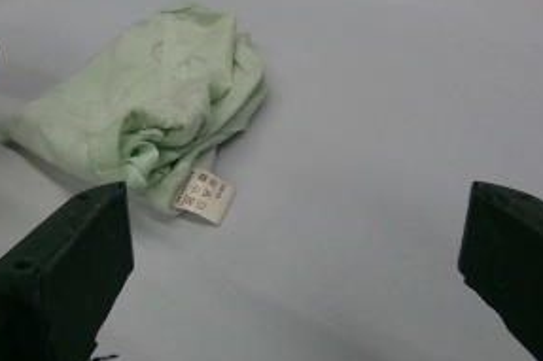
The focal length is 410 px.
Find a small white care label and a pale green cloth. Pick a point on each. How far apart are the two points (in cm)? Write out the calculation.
Small white care label: at (205, 197), depth ≈ 17.5 cm
Pale green cloth: at (129, 123), depth ≈ 16.8 cm
Gap in the image plane ≈ 4.3 cm
Depth gap = 17.5 − 16.8 = 0.7 cm
Distance = √(gap in the image plane² + depth gap²) = √(4.3² + 0.7²) = 4.4 cm
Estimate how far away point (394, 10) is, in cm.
28.7
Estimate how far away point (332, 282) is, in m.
0.14
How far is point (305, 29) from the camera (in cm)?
27.6
